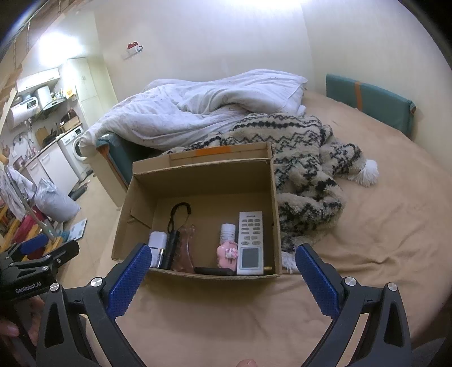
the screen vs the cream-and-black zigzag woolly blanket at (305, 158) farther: The cream-and-black zigzag woolly blanket
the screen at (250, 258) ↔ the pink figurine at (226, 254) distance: 0.039 meters
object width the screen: 0.028 meters
